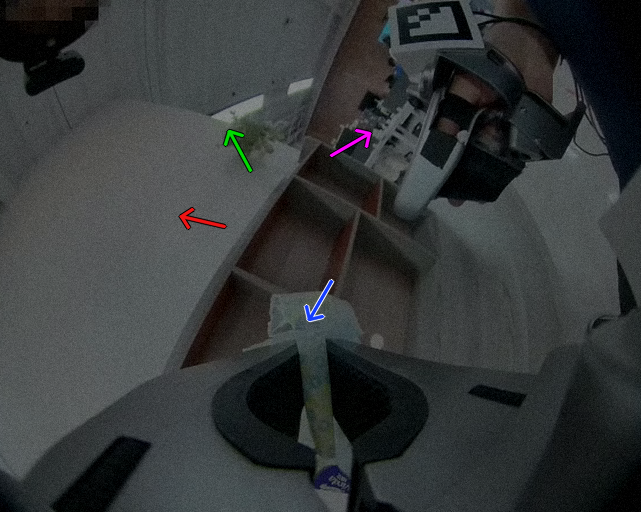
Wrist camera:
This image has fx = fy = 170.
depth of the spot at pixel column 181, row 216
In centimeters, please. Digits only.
42.0
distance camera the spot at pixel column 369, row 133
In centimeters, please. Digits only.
229.6
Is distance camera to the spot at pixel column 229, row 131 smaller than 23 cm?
No
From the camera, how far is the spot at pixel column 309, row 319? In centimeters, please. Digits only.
10.6
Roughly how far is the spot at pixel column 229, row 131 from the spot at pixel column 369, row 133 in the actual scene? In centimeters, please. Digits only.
258.1
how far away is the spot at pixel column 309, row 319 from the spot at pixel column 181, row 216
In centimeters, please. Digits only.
53.9
